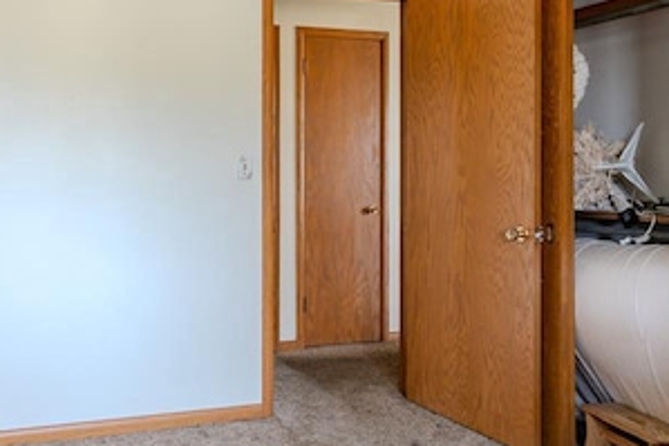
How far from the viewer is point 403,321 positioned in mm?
3457

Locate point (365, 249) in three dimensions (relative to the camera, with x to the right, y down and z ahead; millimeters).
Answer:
(175, 172, 4551)

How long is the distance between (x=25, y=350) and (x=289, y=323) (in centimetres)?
201

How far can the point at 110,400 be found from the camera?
275 cm

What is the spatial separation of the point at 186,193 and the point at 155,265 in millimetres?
357

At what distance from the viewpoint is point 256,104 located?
297cm

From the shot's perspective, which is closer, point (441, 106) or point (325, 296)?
point (441, 106)

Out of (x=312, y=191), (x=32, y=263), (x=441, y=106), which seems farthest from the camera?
(x=312, y=191)

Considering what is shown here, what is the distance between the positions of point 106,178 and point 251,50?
91 centimetres

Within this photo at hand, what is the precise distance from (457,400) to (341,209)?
1609 millimetres

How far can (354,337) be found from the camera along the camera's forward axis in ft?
14.9

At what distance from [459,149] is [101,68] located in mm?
1662

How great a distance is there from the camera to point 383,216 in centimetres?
458

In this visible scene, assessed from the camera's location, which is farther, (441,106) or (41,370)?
(441,106)

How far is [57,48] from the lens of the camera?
251 centimetres

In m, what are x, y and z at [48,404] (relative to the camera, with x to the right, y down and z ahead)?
(-1.24, 0.79, 2.62)

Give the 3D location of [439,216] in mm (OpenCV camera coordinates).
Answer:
(463, -43, 3205)

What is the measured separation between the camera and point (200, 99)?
9.30 feet

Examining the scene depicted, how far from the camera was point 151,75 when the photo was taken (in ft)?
8.90

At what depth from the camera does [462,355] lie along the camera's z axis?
3140 mm

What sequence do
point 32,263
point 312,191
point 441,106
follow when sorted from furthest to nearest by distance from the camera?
point 312,191, point 441,106, point 32,263

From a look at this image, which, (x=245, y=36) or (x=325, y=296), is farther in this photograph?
(x=325, y=296)

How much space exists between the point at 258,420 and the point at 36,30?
204 cm
